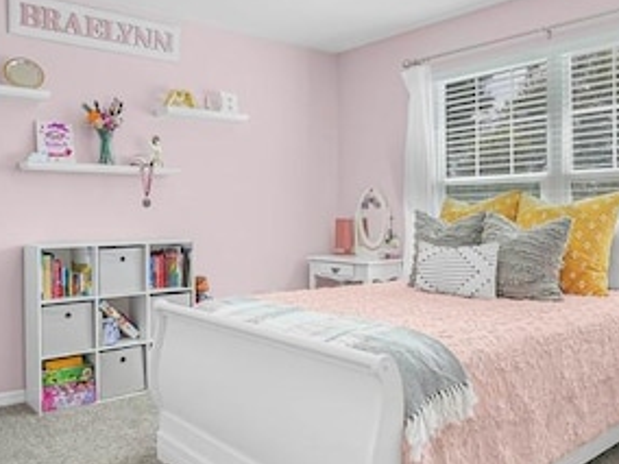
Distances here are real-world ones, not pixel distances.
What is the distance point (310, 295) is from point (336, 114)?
8.49ft

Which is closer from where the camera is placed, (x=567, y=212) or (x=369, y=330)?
(x=369, y=330)

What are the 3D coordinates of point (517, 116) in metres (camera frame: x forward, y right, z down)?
(3.90, 1.36, -0.75)

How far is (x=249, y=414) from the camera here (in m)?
2.24

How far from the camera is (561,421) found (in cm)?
229

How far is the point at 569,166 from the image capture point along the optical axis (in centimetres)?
363

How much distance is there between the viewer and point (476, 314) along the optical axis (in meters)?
2.53

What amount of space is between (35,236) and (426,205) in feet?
8.29

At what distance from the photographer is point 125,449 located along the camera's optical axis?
9.84 ft

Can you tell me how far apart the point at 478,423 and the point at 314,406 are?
519mm

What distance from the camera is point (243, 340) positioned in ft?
7.63

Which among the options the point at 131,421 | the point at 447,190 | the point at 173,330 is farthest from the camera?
the point at 447,190

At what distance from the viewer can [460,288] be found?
9.97 ft

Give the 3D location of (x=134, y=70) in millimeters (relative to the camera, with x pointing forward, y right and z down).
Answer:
(4188, -1146, -1078)

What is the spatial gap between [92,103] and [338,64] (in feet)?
7.01

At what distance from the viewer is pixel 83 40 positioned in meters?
3.96

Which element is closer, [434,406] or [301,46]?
[434,406]

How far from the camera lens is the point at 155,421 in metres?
3.41

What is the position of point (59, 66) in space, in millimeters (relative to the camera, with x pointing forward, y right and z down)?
(3903, -1512, -1023)

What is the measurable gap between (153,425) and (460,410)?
2005mm

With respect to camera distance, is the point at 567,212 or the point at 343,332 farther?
the point at 567,212

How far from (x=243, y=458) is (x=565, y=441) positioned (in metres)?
1.20

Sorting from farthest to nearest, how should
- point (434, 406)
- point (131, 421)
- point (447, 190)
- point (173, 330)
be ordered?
point (447, 190)
point (131, 421)
point (173, 330)
point (434, 406)
